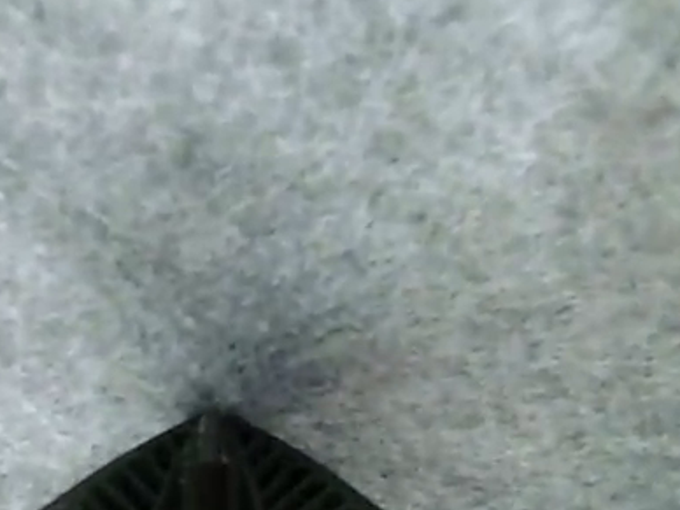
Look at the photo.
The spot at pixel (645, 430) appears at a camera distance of 4.8 in.
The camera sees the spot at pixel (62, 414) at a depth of 4.4 in.
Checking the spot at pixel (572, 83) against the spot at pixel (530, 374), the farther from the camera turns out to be the spot at pixel (530, 374).
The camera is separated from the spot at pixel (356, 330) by 4.4 in.
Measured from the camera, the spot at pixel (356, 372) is 4.5 in away.
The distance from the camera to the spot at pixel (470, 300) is 4.3 in.
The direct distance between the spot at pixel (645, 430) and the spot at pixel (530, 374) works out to 0.8 in.
